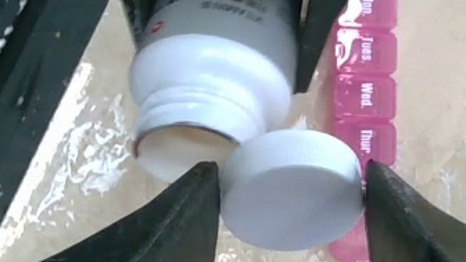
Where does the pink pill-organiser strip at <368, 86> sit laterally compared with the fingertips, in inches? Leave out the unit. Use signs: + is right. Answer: 1.8
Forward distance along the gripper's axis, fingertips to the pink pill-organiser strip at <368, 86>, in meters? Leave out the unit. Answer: 0.144
